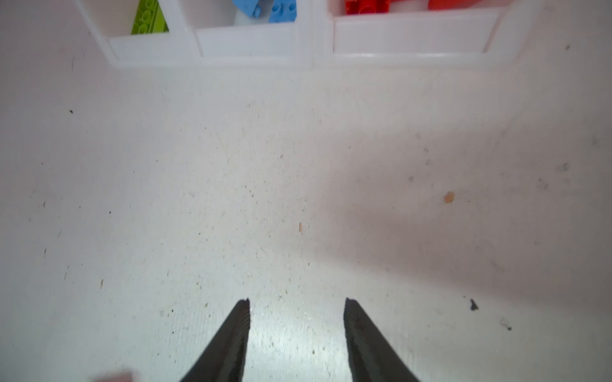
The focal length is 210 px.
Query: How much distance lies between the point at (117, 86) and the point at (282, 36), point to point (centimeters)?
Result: 25.8 cm
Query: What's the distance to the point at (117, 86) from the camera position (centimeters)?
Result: 28.4 cm
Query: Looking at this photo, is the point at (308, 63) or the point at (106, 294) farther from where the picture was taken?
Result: The point at (106, 294)
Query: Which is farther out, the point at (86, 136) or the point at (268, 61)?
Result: The point at (86, 136)
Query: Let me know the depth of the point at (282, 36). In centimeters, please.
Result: 16.0 cm
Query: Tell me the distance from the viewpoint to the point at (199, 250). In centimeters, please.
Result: 20.9 cm
